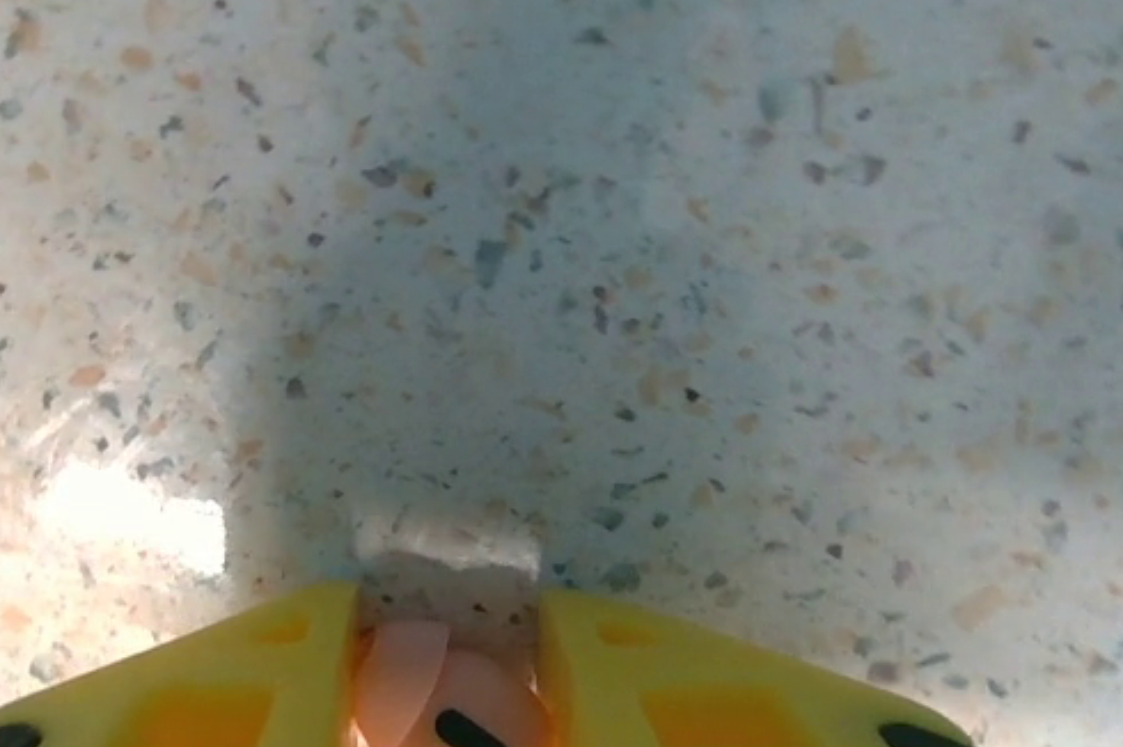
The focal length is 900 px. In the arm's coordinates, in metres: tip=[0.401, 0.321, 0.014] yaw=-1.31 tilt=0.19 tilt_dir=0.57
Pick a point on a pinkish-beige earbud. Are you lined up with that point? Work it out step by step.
Pinkish-beige earbud: pixel (459, 732)
Spot straight below the gripper: (452, 628)
Offset right in the picture ≈ 0.001 m
Offset up in the picture ≈ -0.003 m
Picture right, in the arm's axes = (cos(yaw), sin(yaw)) = (cos(-1.31), sin(-1.31)) = (0.258, -0.966)
Picture up, in the arm's axes = (-sin(yaw), cos(yaw)) = (0.966, 0.258)
Move = offset right × picture right + offset up × picture up = 0.001 × (0.258, -0.966) + (-0.003) × (0.966, 0.258) = (-0.003, -0.002) m
Target = tip + move = (0.401, 0.321) + (-0.003, -0.002) = (0.398, 0.319) m
Length of the move = √((-0.003)² + (-0.002)²) = 0.004 m
Lined up (within 0.02 m)? 0.004 < 0.02, so yes
